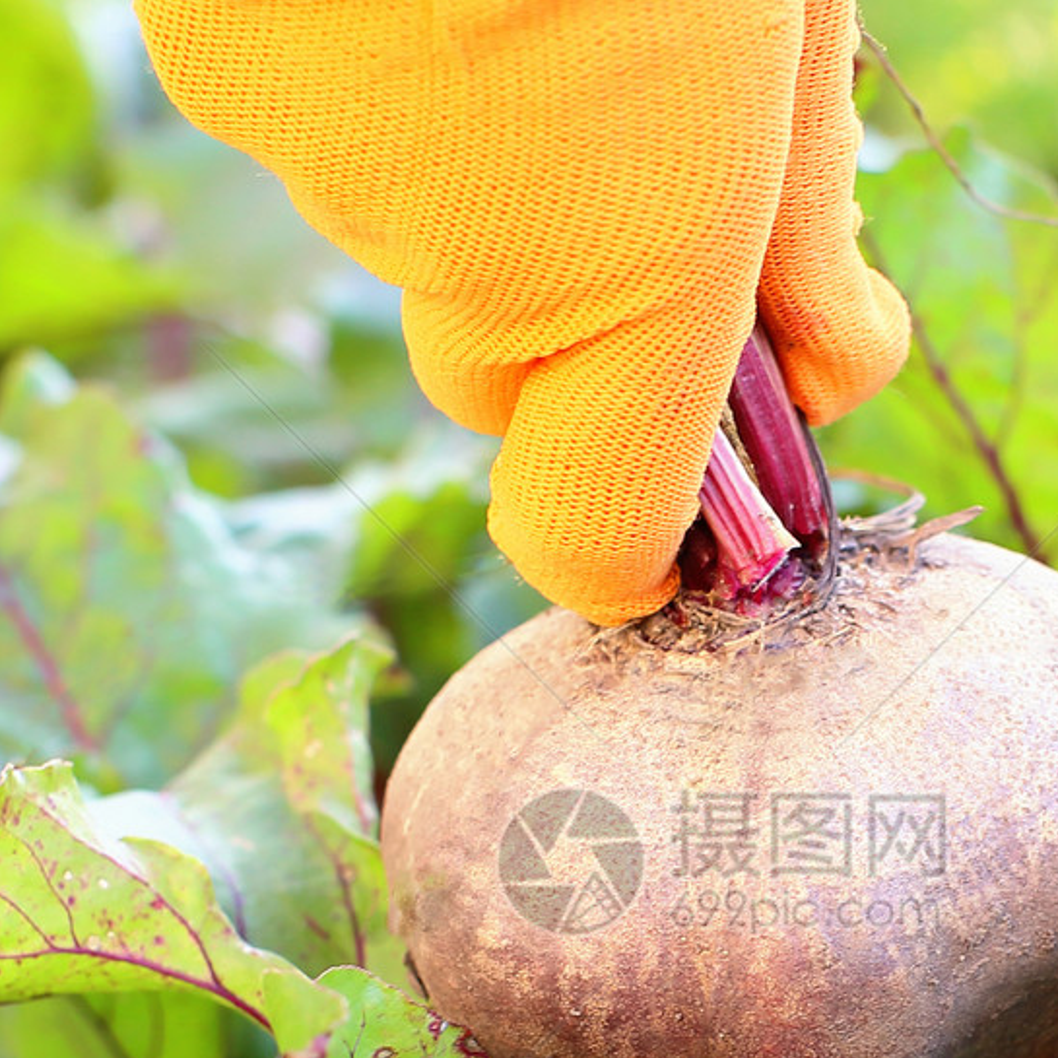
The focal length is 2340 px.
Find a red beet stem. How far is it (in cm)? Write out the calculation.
Pixel: (779, 443)
Opposite edges: (748, 336), (818, 556)
Size in pixels = sqrt((818 - 748)^2 + (556 - 336)^2) = 231 px
Actual size ≈ 3.1 cm
Depth = focal length * actual size / size in pixels = 2340 * 3.1 / 231 = 31.4 cm
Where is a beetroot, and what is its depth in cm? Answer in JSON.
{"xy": [812, 926], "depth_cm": 29.7}
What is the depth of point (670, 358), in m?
0.29
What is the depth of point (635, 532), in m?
0.30
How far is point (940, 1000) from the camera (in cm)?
30.3
